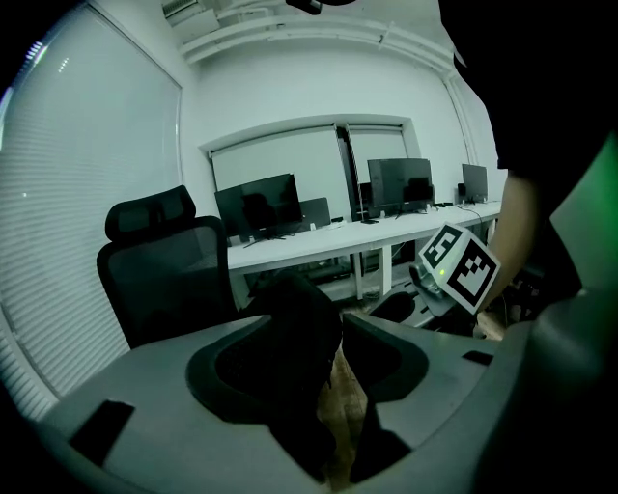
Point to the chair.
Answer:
(165, 265)

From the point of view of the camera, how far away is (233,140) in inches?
47.78

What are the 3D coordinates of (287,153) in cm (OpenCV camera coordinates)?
(-20.7, -90.2, 132.8)

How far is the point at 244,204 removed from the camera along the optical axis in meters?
1.052

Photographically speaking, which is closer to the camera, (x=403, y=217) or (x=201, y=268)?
(x=201, y=268)

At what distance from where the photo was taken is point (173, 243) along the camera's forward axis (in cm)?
43.2

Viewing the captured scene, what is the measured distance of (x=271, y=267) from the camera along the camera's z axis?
717 millimetres

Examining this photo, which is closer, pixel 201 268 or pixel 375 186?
pixel 201 268

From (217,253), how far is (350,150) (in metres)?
1.614

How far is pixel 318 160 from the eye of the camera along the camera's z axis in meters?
1.362

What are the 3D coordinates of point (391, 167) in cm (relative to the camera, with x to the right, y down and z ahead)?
(67.0, -61.3, 100.4)

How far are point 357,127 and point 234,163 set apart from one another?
1.387 m

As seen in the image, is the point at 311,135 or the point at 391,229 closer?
the point at 391,229

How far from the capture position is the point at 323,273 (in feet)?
6.487

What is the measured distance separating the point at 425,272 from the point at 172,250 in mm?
704

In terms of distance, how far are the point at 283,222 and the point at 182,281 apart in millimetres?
798

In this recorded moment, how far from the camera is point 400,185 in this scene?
1.049m

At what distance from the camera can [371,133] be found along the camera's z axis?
1.360 meters
